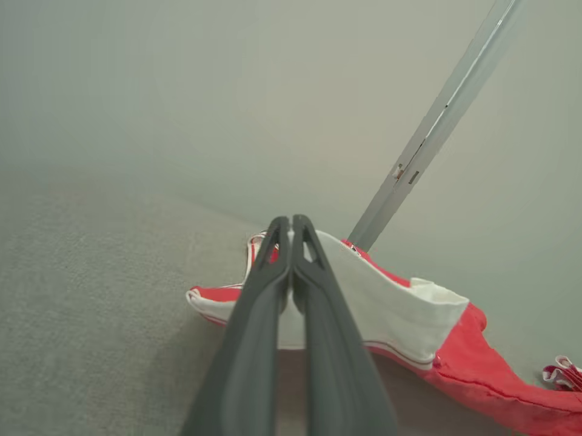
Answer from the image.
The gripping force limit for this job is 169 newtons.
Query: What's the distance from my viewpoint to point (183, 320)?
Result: 0.256 m
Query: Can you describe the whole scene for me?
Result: A red and white piece of cloth lies crumpled on a grey surface, with the dark jaws of a gripper pointing towards it. Behind it a grey metal bar slants up to the right against a plain, pale wall. Another bit of red and white fabric shows at the right edge.
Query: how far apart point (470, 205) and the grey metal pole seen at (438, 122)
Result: 0.249 m
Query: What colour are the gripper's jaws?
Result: Dark grey
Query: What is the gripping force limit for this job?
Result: The gripping force limit is 169 newtons.
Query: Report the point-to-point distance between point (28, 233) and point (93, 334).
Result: 0.133 m
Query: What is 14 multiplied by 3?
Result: 42
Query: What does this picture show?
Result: It shows a gripper in front of a crumpled red and white cloth on a grey surface, with a slanted metal bar behind it.
